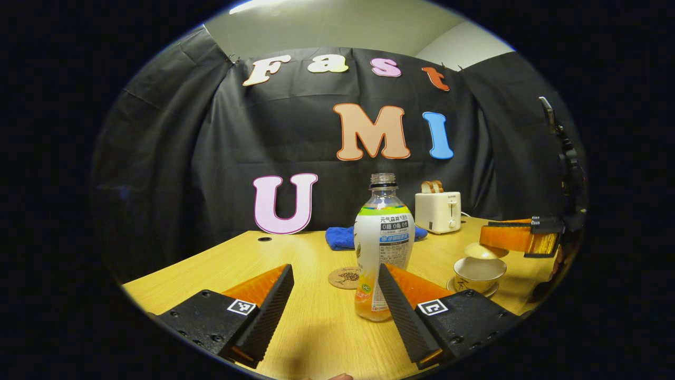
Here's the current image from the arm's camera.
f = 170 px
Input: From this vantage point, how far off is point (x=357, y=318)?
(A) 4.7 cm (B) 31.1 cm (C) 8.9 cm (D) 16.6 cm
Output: D
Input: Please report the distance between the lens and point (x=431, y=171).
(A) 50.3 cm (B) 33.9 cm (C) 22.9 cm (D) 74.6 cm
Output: D
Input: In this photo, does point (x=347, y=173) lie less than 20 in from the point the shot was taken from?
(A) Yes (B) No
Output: B
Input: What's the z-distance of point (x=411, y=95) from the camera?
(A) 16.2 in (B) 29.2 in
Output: B
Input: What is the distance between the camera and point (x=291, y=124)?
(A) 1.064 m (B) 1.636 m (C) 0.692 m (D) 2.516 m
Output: C
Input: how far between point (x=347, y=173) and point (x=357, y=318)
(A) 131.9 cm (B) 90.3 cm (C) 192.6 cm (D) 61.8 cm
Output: D
